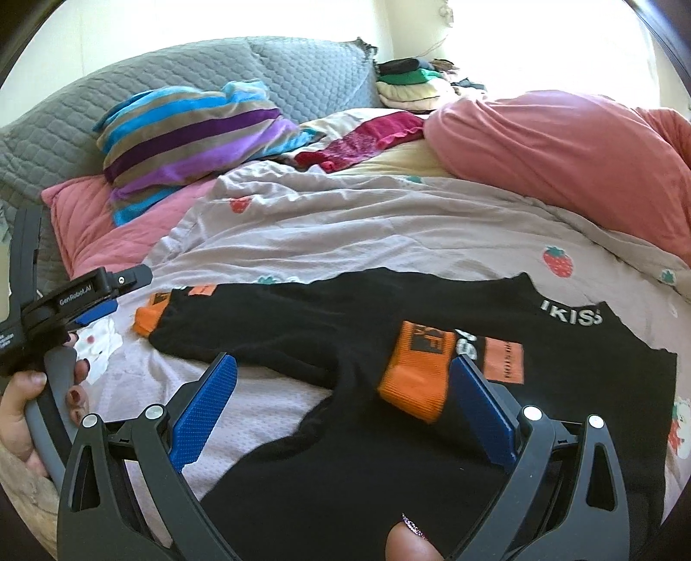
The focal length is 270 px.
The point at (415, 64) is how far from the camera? about 126 centimetres
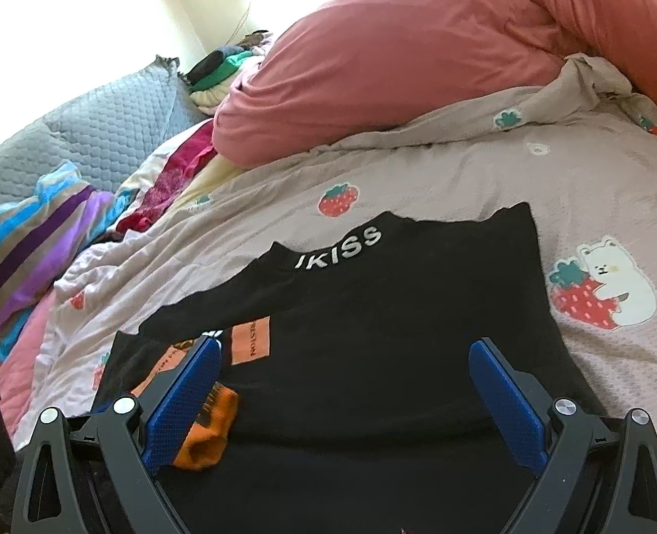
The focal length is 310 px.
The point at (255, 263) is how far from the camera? about 35 centimetres
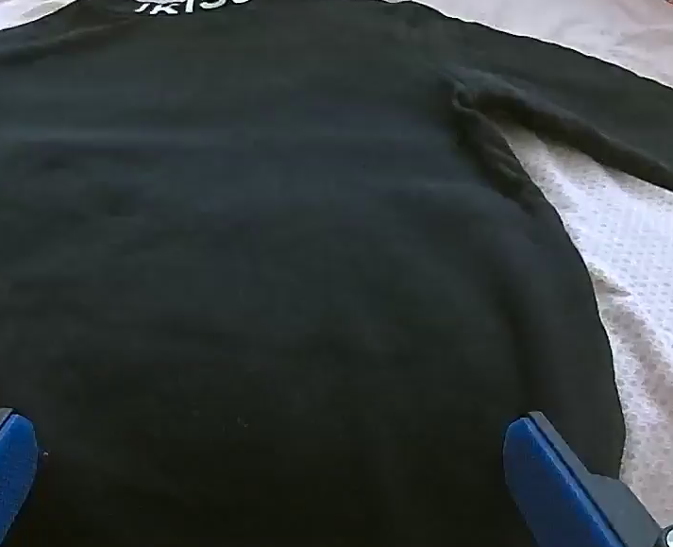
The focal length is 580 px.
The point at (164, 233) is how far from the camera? about 22 centimetres
